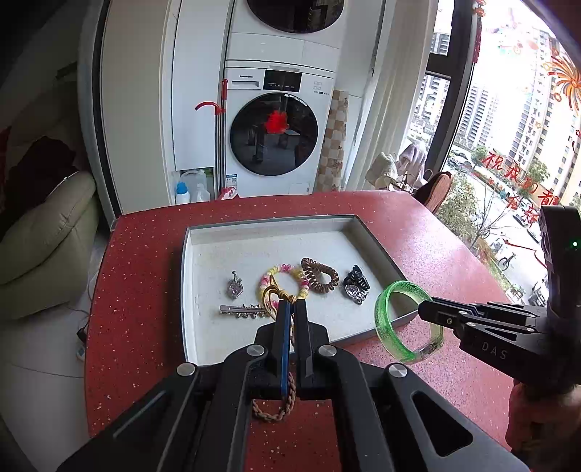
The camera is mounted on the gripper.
Looking at this photo, what's the depth of the spot at (234, 101) (inches)? Just the number.
36.0
Can you tell if the spot at (190, 302) is closer to the camera than the spot at (311, 154)? Reply YES or NO.
YES
How far would I have to move to get from the spot at (311, 154) to the spot at (190, 302) in a straight line (inches)? Just the number.
48.4
please estimate depth for the spot at (250, 110)
Give it in inches. Just the number.
38.3
Depth to the spot at (362, 115), please. Give it in inches. Just the number.
52.7
The spot at (245, 76) and the spot at (299, 312): which of them is farther from the lens?
spot at (245, 76)
